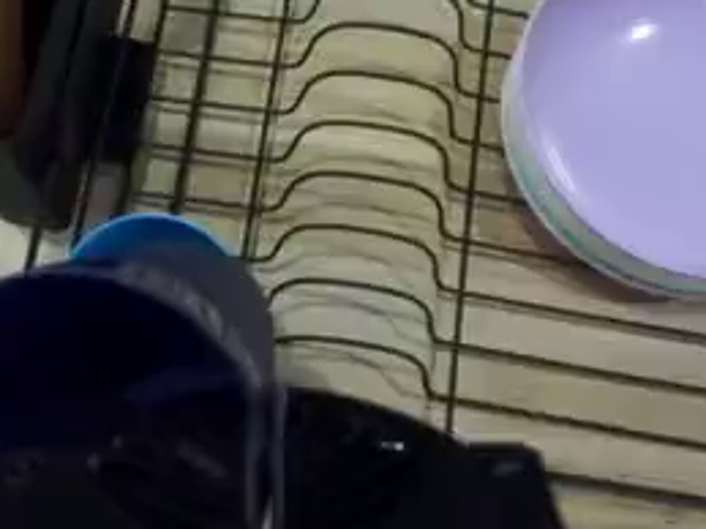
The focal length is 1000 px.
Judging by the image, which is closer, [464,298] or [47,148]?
[47,148]

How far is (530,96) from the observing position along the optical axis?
493 millimetres

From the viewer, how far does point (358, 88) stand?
546 millimetres

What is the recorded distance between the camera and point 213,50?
543 mm

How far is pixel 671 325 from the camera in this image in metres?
0.524

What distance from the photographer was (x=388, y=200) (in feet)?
1.730

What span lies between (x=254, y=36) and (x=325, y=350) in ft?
0.591

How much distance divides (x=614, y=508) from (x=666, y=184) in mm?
158

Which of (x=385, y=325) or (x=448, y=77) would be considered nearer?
(x=385, y=325)

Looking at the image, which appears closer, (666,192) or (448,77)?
(666,192)

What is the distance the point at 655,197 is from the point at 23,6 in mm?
302

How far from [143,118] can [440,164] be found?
15.7cm

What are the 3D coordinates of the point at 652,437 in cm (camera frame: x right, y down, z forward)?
(14.5, 8.5, 50.0)

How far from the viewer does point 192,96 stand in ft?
1.737

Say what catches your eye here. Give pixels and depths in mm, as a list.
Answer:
- rack (568,361): 510 mm

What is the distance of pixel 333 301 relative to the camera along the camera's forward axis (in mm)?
505

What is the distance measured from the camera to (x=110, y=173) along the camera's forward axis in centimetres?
50.9

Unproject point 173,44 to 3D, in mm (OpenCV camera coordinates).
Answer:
(-98, -119, 541)
